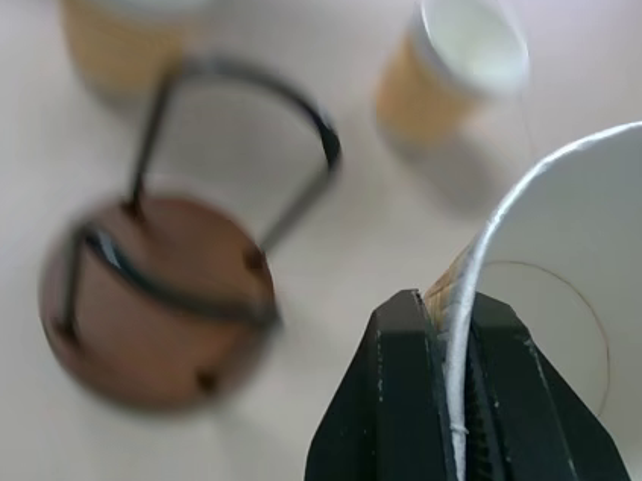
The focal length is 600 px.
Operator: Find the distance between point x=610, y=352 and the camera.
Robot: 5.9 inches
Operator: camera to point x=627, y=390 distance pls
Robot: 5.8 inches
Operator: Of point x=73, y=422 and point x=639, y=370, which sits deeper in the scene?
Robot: point x=73, y=422
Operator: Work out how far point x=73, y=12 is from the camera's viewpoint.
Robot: 10.9 inches
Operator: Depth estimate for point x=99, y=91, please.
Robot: 12.9 inches
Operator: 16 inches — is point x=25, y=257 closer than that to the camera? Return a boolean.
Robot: true
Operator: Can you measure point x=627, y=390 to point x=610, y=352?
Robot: 0.4 inches
